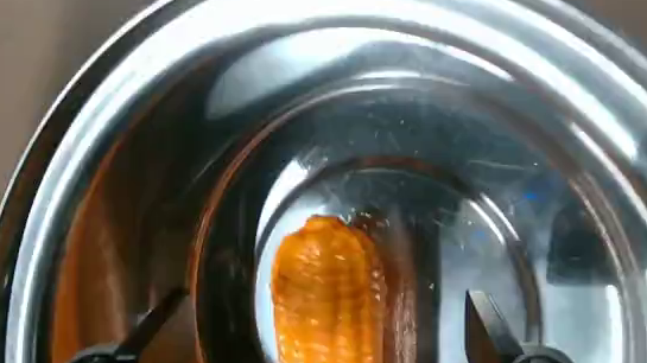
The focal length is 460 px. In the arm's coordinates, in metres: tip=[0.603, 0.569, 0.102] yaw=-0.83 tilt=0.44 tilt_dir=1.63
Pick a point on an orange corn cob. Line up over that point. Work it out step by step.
Orange corn cob: at (329, 304)
Spot straight below the gripper: (346, 288)
Error right in the picture: about -0.007 m
Error up in the picture: about -0.006 m
Picture right, in the arm's axes = (cos(yaw), sin(yaw)) = (cos(-0.83), sin(-0.83)) = (0.675, -0.738)
Picture up, in the arm's axes = (-sin(yaw), cos(yaw)) = (0.738, 0.675)
Move = error right * picture right + error up * picture up = -0.007 * (0.675, -0.738) + (-0.006) * (0.738, 0.675) = (-0.009, 0.001) m
Target = tip + move = (0.603, 0.569) + (-0.009, 0.001) = (0.594, 0.570) m
Distance to move = sqrt((-0.009)^2 + 0.001^2) = 0.009 m
Lined up to begin with (within 0.02 m)? 0.009 < 0.02, so yes
